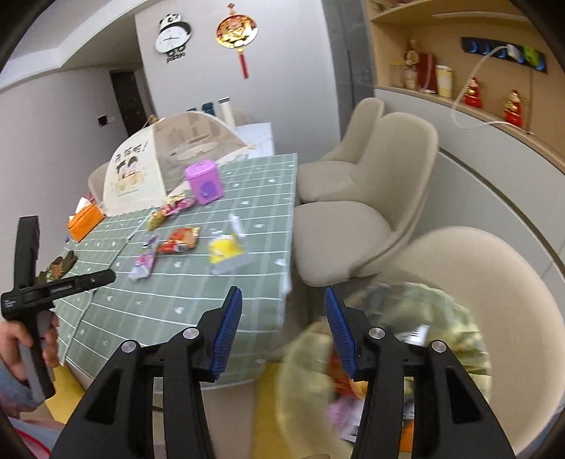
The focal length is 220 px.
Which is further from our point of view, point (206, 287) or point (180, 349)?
point (206, 287)

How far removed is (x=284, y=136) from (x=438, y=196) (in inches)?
66.77

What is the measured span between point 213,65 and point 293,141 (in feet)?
3.760

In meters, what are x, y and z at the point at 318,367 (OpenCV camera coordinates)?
(0.029, 0.104, 0.151)

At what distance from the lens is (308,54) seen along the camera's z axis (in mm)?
1478

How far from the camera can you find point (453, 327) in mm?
187

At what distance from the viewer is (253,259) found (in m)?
0.356

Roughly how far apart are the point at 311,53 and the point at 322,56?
103mm

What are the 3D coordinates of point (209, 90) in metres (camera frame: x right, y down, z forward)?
(-0.703, -1.411, 1.664)

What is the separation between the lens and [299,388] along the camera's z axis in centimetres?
14.7

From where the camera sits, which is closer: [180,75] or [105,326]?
[105,326]

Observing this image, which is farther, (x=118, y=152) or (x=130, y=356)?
(x=118, y=152)

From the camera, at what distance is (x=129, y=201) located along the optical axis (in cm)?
61.4

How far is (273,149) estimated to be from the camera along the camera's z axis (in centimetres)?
77.2

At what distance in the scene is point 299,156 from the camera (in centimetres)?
220.1

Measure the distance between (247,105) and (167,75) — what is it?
0.925 m

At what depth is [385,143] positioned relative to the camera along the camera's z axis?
747 mm
